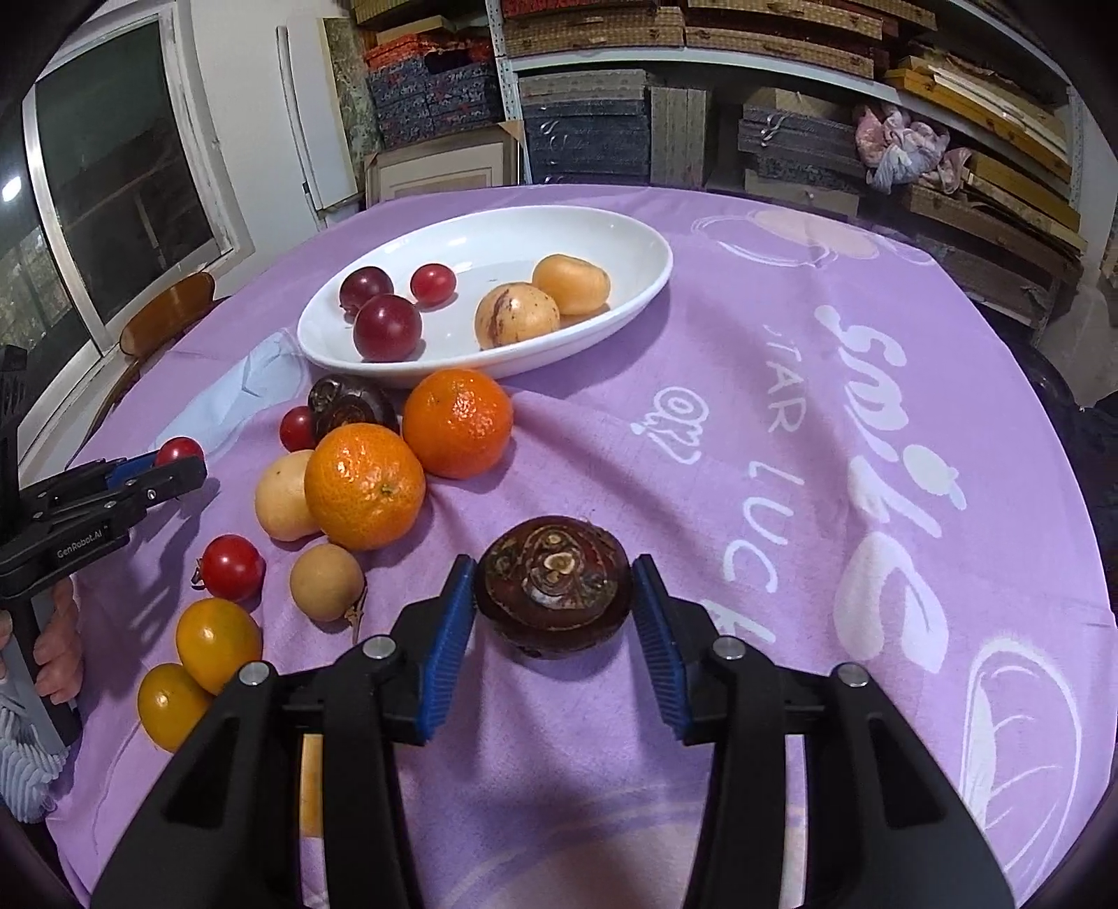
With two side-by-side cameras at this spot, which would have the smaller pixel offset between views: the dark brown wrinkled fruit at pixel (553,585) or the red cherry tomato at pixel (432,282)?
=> the red cherry tomato
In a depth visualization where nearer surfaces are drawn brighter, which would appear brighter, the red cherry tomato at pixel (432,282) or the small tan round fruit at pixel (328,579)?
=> the small tan round fruit
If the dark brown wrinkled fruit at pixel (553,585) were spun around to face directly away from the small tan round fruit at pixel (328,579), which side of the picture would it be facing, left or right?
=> right
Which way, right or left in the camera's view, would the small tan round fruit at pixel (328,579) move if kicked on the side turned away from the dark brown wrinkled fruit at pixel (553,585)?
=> right
